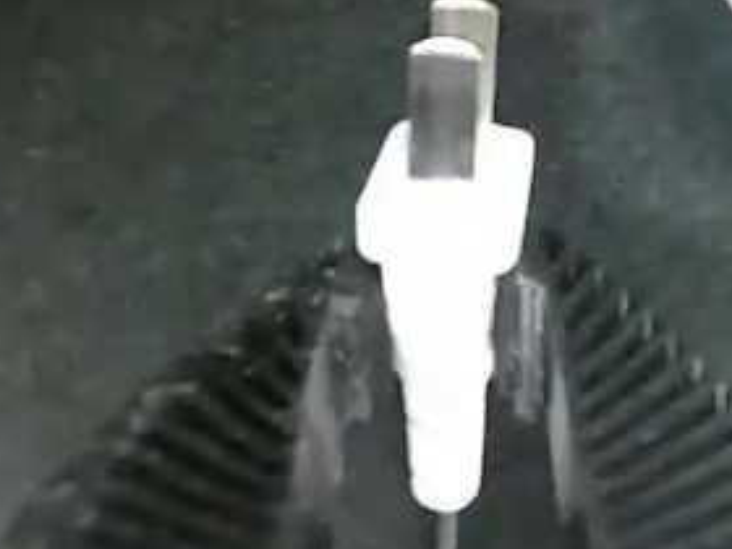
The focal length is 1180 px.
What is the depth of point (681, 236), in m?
0.126
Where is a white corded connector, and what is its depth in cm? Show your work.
Location: (443, 205)
Edge pixels: (356, 237), (514, 264)
Apparent size = √((514 − 356)² + (264 − 237)²) = 160 px
Actual size ≈ 1.6 cm
Distance = focal length × actual size / apparent size = 1180 × 1.6 / 160 = 11.8 cm
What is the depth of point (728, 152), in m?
0.124
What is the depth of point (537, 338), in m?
0.117
